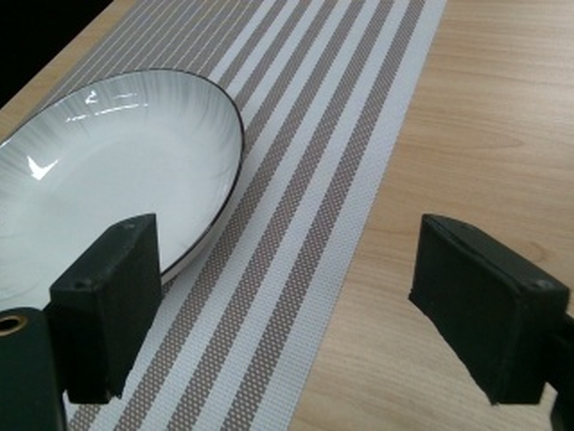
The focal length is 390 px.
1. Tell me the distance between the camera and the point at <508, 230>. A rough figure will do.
Around 7 in.
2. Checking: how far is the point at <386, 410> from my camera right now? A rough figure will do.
Around 6 in.
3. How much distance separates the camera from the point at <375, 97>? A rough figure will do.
Around 10 in.
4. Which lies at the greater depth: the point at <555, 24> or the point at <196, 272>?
The point at <555, 24>.
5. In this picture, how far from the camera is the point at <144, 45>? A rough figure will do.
Around 13 in.
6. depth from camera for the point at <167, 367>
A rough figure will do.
Around 7 in.
